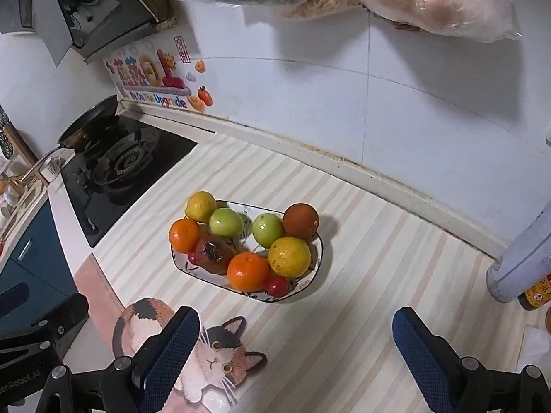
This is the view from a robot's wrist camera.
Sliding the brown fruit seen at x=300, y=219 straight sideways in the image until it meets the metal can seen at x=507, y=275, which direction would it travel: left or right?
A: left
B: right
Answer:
B
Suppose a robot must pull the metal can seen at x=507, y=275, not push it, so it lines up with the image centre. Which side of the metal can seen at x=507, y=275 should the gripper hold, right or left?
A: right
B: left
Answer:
B
